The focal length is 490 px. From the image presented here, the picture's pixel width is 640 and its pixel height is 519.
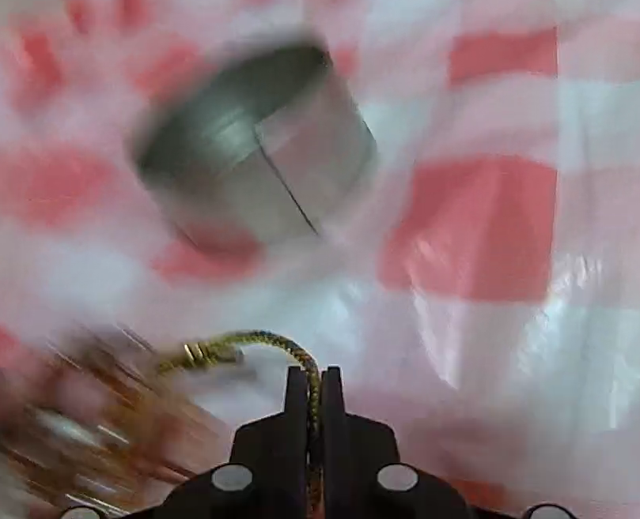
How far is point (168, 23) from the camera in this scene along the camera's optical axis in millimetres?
371

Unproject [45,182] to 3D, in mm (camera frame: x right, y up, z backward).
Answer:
(-155, 44, -243)

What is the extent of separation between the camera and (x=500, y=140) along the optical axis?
168 mm

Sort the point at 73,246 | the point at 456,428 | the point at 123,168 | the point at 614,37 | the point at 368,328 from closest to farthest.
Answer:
1. the point at 456,428
2. the point at 368,328
3. the point at 614,37
4. the point at 73,246
5. the point at 123,168

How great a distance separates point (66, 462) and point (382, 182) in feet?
0.537

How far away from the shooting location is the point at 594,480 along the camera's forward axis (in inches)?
3.79

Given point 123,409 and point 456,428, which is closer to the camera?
point 456,428

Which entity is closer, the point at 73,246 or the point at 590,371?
the point at 590,371

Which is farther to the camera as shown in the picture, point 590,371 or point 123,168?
point 123,168

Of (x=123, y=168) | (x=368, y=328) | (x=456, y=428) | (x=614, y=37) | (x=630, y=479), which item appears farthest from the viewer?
(x=123, y=168)

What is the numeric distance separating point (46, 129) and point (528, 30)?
285mm

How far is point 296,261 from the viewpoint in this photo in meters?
0.180

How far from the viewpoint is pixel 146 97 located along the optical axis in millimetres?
277

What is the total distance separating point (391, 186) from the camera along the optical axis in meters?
0.181

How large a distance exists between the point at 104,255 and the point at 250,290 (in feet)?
0.279

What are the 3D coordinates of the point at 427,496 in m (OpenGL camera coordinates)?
(0.018, -0.040, -0.074)

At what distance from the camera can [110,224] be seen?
22.9 centimetres

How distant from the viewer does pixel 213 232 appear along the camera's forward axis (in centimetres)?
19.4

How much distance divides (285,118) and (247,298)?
0.066 meters

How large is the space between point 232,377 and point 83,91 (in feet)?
0.839

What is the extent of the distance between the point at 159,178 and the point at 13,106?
0.909ft

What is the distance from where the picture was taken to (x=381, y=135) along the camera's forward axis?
0.681 ft

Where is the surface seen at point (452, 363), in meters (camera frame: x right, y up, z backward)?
(0.037, -0.029, -0.131)
